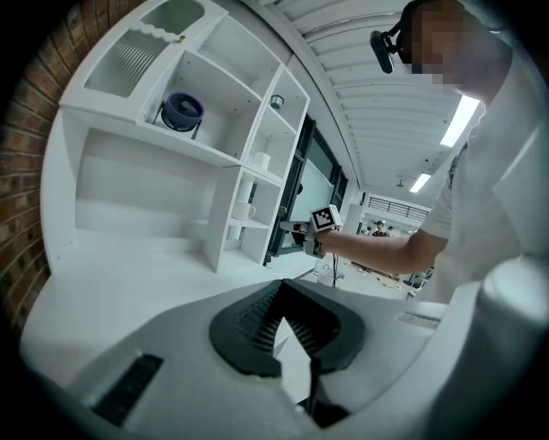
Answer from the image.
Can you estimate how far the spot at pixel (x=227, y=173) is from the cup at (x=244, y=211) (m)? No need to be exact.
About 0.2 metres.
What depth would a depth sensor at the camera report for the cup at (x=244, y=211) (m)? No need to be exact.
About 0.6 metres.
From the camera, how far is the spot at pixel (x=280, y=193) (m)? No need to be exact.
About 0.7 metres.
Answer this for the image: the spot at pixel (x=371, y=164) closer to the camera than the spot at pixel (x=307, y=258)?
No.
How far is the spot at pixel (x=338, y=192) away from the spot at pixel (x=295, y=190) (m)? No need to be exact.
About 2.2 metres.
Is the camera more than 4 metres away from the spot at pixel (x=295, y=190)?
No.
